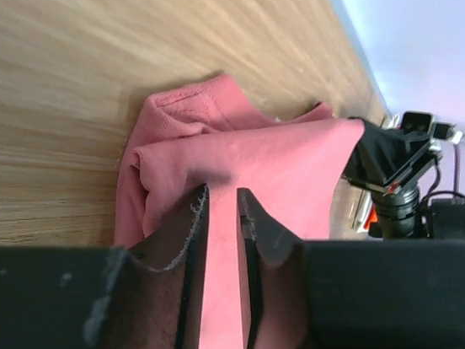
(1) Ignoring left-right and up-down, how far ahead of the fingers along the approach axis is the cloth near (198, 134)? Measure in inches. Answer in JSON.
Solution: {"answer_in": 0.9}
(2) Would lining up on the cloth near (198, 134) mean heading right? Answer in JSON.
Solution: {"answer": false}
